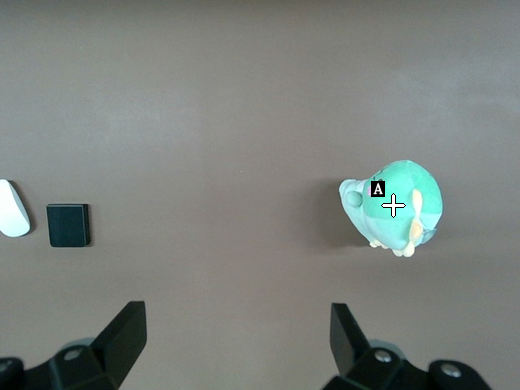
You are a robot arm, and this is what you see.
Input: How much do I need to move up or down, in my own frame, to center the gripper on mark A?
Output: Up 19 millimetres.
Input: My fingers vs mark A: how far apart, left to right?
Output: Right 187 millimetres.
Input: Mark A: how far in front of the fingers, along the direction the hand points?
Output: 251 millimetres.
